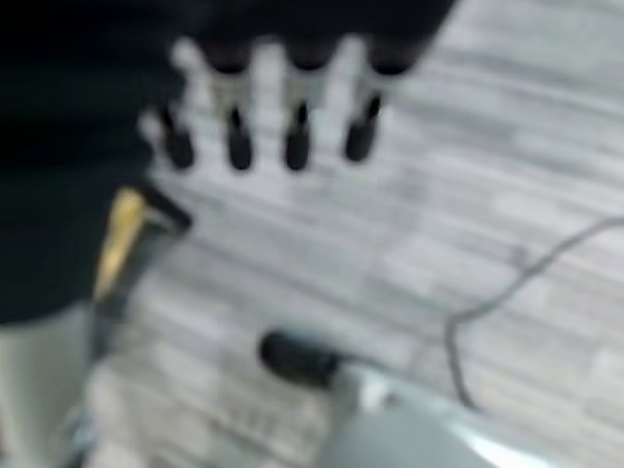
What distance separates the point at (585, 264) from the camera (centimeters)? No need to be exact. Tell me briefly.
59 cm or so.
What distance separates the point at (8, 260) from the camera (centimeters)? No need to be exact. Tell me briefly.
8 cm or so.
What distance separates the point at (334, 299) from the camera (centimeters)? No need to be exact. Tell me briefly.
60 cm or so.
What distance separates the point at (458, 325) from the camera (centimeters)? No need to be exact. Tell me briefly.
58 cm or so.
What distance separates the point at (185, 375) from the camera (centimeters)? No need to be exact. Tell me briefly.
59 cm or so.
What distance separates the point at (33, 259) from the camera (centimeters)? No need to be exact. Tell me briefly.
9 cm or so.
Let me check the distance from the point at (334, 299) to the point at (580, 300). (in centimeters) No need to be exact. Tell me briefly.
My estimate is 32 cm.
